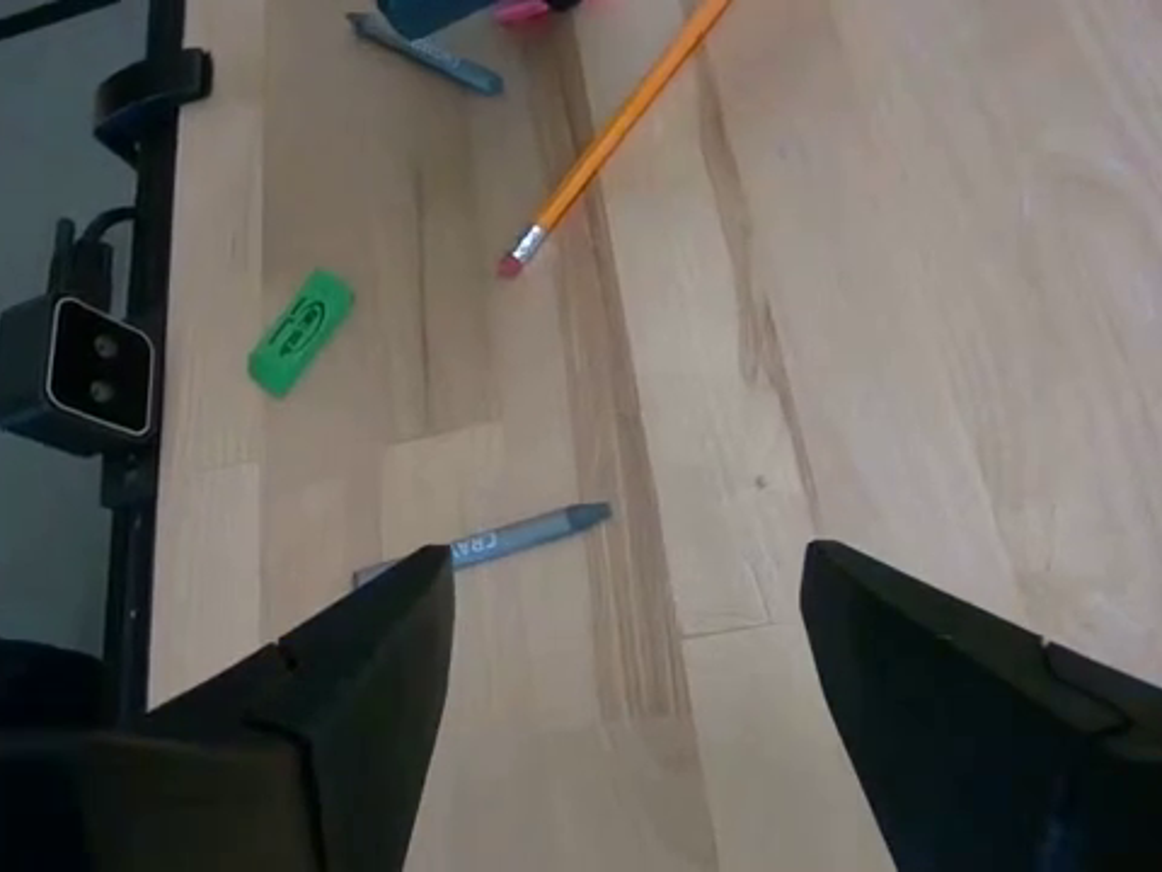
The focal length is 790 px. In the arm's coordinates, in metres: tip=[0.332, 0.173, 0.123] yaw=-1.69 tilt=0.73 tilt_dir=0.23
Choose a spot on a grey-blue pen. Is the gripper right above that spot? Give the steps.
Grey-blue pen: at (516, 536)
Going straight down, the gripper lands at: (716, 640)
Gap right in the picture ≈ -0.060 m
Gap up in the picture ≈ 0.032 m
Picture right, in the arm's axes = (cos(yaw), sin(yaw)) = (cos(-1.69), sin(-1.69)) = (-0.119, -0.993)
Picture up, in the arm's axes = (-sin(yaw), cos(yaw)) = (0.993, -0.119)
Move = gap right × picture right + gap up × picture up = -0.060 × (-0.119, -0.993) + 0.032 × (0.993, -0.119) = (0.039, 0.056) m
New position = tip + move = (0.332, 0.173) + (0.039, 0.056) = (0.371, 0.229) m
Distance to move = √(0.039² + 0.056²) = 0.068 m
Lined up (within 0.02 m)? 0.068 ≥ 0.02, so no
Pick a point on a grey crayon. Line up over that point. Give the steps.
Grey crayon: at (468, 73)
Going straight down, the gripper lands at: (716, 640)
Gap right in the picture ≈ -0.084 m
Gap up in the picture ≈ 0.219 m
Picture right, in the arm's axes = (cos(yaw), sin(yaw)) = (cos(-1.69), sin(-1.69)) = (-0.119, -0.993)
Picture up, in the arm's axes = (-sin(yaw), cos(yaw)) = (0.993, -0.119)
Move = gap right × picture right + gap up × picture up = -0.084 × (-0.119, -0.993) + 0.219 × (0.993, -0.119) = (0.227, 0.057) m
New position = tip + move = (0.332, 0.173) + (0.227, 0.057) = (0.559, 0.230) m
Distance to move = √(0.227² + 0.057²) = 0.234 m
Lined up before moving (within 0.02 m)? 0.234 ≥ 0.02, so no
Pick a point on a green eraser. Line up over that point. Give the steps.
Green eraser: at (313, 316)
Going straight down, the gripper lands at: (716, 640)
Gap right in the picture ≈ -0.141 m
Gap up in the picture ≈ 0.118 m
Picture right, in the arm's axes = (cos(yaw), sin(yaw)) = (cos(-1.69), sin(-1.69)) = (-0.119, -0.993)
Picture up, in the arm's axes = (-sin(yaw), cos(yaw)) = (0.993, -0.119)
Move = gap right × picture right + gap up × picture up = -0.141 × (-0.119, -0.993) + 0.118 × (0.993, -0.119) = (0.134, 0.126) m
New position = tip + move = (0.332, 0.173) + (0.134, 0.126) = (0.466, 0.299) m
Distance to move = √(0.134² + 0.126²) = 0.184 m
Lined up before moving (within 0.02 m)? 0.184 ≥ 0.02, so no
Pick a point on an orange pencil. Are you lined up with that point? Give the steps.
Orange pencil: at (507, 270)
Going straight down, the gripper lands at: (716, 640)
Gap right in the picture ≈ -0.066 m
Gap up in the picture ≈ 0.129 m
Picture right, in the arm's axes = (cos(yaw), sin(yaw)) = (cos(-1.69), sin(-1.69)) = (-0.119, -0.993)
Picture up, in the arm's axes = (-sin(yaw), cos(yaw)) = (0.993, -0.119)
Move = gap right × picture right + gap up × picture up = -0.066 × (-0.119, -0.993) + 0.129 × (0.993, -0.119) = (0.136, 0.050) m
New position = tip + move = (0.332, 0.173) + (0.136, 0.050) = (0.468, 0.223) m
Distance to move = √(0.136² + 0.050²) = 0.145 m
Lined up (within 0.02 m)? 0.145 ≥ 0.02, so no
